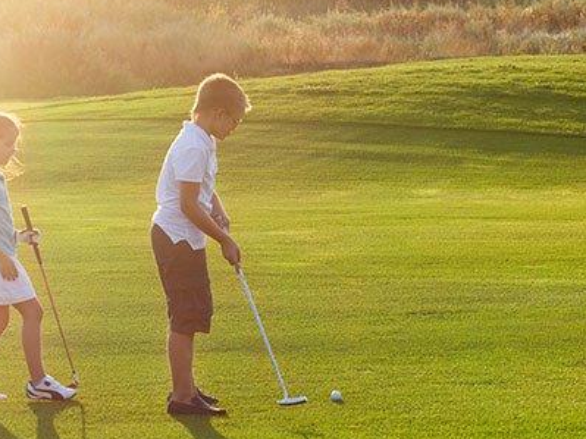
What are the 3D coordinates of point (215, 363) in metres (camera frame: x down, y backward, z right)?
(0.89, -11.97, -0.48)

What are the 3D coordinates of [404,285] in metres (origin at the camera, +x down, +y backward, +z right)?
(0.54, -15.78, 0.91)

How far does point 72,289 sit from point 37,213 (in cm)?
764

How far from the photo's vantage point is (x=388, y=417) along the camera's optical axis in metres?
9.78

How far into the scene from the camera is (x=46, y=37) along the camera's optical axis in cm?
5456

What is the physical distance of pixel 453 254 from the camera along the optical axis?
715 inches

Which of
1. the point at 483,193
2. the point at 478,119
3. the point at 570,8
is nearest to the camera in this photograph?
the point at 483,193

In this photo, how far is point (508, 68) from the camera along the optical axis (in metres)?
42.0

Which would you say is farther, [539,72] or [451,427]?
[539,72]

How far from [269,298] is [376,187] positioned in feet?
40.7

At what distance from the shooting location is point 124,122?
35529 millimetres

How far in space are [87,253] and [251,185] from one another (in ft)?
31.2

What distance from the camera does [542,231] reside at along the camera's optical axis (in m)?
20.4

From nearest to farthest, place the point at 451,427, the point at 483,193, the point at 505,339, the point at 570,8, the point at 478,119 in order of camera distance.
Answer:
the point at 451,427
the point at 505,339
the point at 483,193
the point at 478,119
the point at 570,8

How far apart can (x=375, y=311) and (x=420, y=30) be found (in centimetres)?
4211

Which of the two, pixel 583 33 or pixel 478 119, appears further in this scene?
pixel 583 33

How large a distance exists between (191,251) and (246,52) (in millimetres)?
42180

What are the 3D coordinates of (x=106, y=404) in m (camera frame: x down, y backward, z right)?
(1.00, -10.56, -1.01)

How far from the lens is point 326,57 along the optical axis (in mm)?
51614

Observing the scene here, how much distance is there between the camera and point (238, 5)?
71132 millimetres

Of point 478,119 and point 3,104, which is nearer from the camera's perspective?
point 478,119

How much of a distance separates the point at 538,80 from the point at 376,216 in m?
18.1

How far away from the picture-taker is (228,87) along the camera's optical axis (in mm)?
9946
